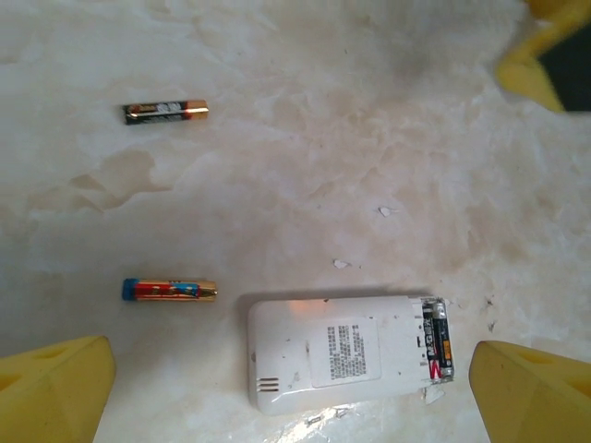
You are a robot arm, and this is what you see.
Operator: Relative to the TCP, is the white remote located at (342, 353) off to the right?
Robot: yes
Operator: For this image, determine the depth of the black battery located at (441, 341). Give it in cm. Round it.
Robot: I'd estimate 21 cm.
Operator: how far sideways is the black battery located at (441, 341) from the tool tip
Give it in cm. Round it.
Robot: 9 cm right.
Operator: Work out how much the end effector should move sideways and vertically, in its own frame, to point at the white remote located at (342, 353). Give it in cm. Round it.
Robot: Move 3 cm right and 7 cm down.
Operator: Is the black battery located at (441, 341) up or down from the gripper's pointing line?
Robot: It's down in the gripper's frame.
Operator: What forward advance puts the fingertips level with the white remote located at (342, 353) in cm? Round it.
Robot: I'd say 7 cm.
